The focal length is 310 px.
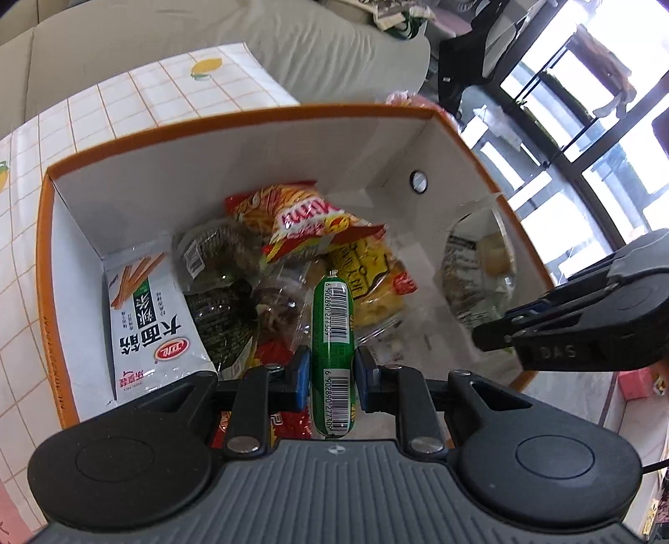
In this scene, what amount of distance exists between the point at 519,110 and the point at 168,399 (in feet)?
6.56

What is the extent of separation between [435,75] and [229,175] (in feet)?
3.54

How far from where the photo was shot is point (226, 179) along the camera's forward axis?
20.0cm

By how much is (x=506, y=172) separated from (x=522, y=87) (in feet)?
1.93

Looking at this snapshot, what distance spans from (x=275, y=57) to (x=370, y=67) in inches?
10.62

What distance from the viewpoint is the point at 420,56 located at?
0.70 meters

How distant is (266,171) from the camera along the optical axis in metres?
0.21

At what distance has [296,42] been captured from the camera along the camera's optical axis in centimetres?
48.1

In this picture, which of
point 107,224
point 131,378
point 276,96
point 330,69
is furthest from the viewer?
point 330,69

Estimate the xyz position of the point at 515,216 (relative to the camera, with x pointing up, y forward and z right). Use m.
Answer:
(0.047, 0.203, 0.134)

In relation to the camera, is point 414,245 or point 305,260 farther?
point 414,245

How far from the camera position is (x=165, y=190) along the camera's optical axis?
177mm

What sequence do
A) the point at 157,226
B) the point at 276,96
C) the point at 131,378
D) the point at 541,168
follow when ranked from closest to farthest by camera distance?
1. the point at 131,378
2. the point at 157,226
3. the point at 276,96
4. the point at 541,168

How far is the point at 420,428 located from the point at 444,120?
0.24 metres

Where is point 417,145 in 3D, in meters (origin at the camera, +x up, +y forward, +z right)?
(0.121, 0.258, 0.073)

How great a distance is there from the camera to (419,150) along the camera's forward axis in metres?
0.26

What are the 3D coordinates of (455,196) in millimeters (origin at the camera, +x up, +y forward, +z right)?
(71, 247, 102)

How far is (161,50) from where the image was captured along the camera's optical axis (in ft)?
1.07

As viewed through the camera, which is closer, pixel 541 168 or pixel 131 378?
pixel 131 378

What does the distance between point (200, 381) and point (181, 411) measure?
0.063 feet

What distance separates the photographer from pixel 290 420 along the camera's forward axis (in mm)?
178

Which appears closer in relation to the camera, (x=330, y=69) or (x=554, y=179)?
(x=330, y=69)

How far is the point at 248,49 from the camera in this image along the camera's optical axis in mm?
387
